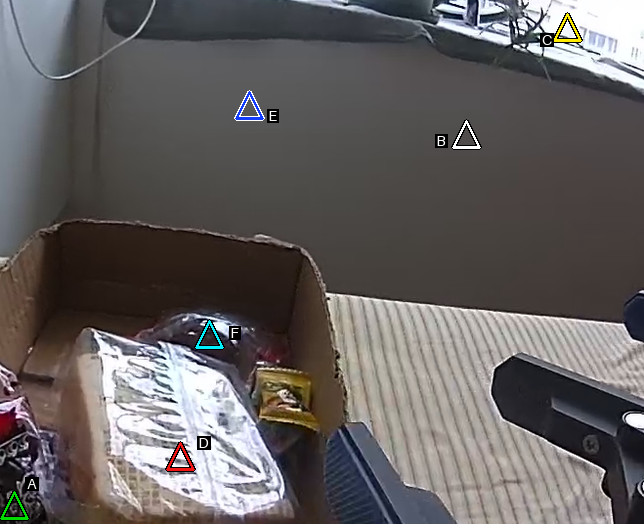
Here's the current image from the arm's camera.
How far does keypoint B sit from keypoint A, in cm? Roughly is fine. 79 centimeters
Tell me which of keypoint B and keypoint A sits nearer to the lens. Keypoint A
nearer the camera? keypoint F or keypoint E Keypoint F
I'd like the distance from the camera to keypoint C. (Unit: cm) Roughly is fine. 158 centimeters
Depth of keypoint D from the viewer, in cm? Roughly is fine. 21 centimeters
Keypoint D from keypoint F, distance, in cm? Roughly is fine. 12 centimeters
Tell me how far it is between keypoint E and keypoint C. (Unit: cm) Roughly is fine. 125 centimeters
